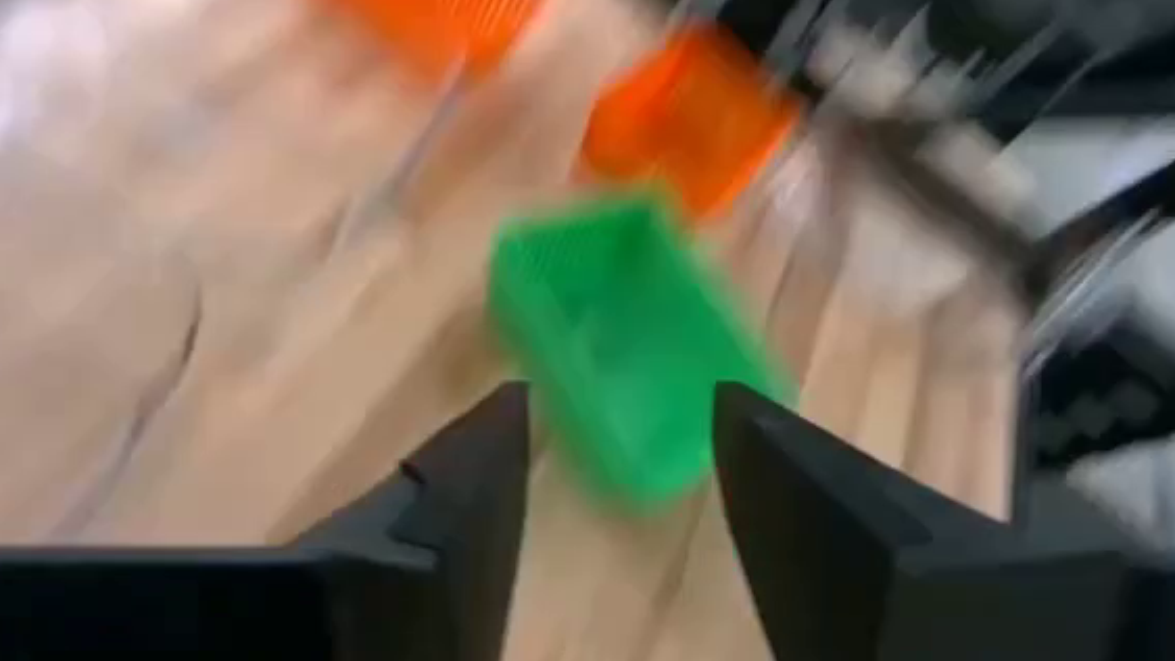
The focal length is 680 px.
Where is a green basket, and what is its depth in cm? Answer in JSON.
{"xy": [622, 332], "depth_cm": 43.6}
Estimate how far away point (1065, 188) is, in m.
0.658
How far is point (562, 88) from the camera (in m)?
0.529
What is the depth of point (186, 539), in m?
0.289
